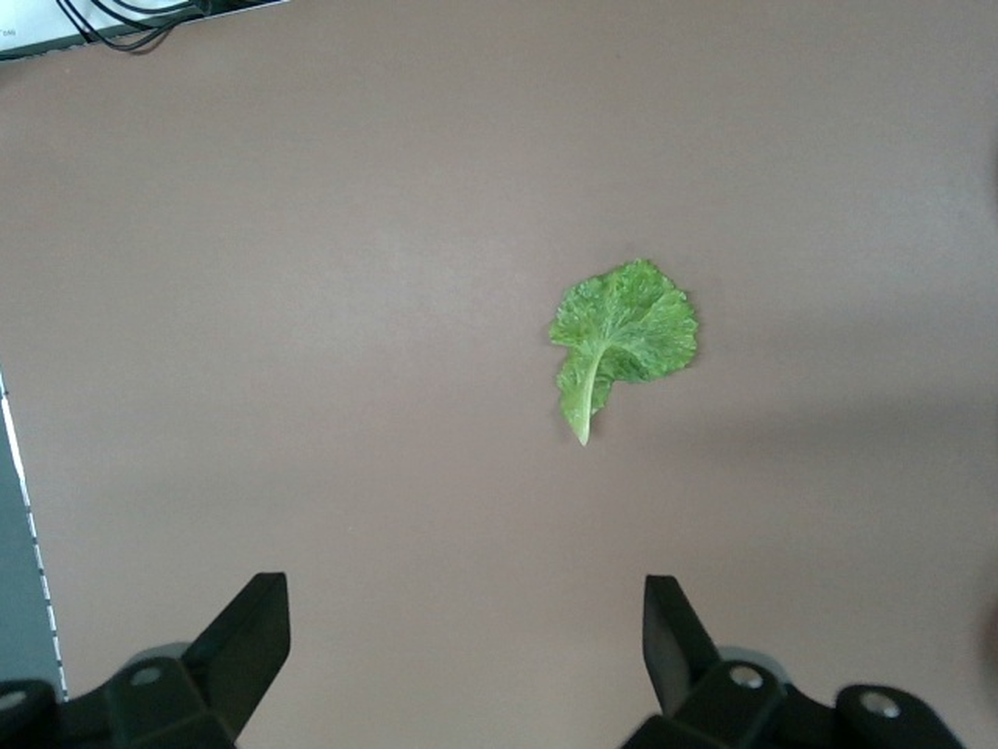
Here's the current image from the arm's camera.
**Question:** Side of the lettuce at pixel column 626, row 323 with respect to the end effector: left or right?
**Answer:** right

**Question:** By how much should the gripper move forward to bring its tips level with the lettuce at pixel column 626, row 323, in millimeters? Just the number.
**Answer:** 397

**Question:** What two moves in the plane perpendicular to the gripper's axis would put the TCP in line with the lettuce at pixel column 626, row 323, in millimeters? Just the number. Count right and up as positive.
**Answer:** 121, 80

